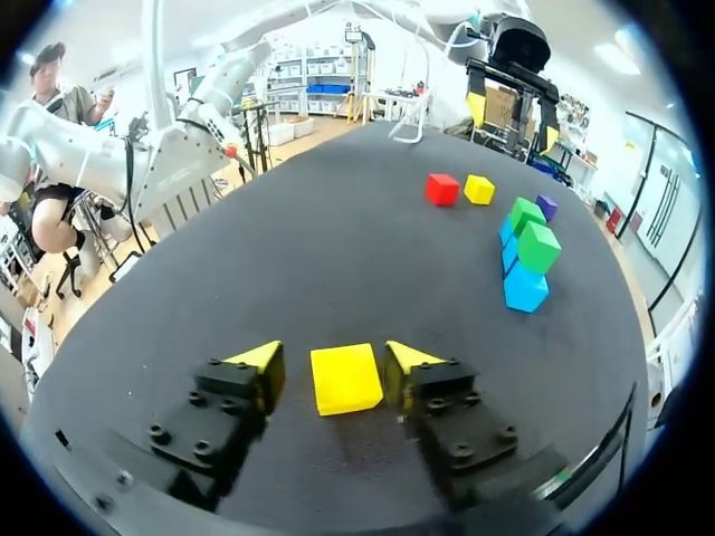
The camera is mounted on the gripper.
### Estimate depth: pixel column 211, row 308. Answer in cm.
15.5

### depth from camera for pixel column 501, row 341
Answer in cm.
14.0

### Tell me which of the yellow cube at column 344, row 379 and pixel column 360, row 109 sits nearer to the lens.
yellow cube at column 344, row 379

### What's the camera's distance to pixel column 466, row 124? Answer in cm.
306.8

### Need depth of pixel column 330, row 124 from the camera. Answer in cm.
353.5

### Where along the depth axis is pixel column 404, row 259, counting from the camera? Answer in cm.
19.9

